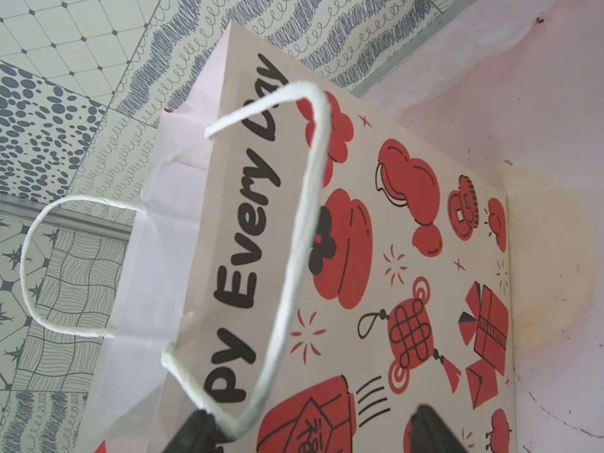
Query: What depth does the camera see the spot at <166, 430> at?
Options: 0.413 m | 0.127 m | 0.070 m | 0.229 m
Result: 0.127 m
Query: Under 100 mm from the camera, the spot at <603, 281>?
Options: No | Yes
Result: No
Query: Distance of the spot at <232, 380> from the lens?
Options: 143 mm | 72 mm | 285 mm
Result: 143 mm
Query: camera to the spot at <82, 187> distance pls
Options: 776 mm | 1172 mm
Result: 776 mm
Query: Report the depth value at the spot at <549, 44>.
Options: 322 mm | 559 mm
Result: 322 mm
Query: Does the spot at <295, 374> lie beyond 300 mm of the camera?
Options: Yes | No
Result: No
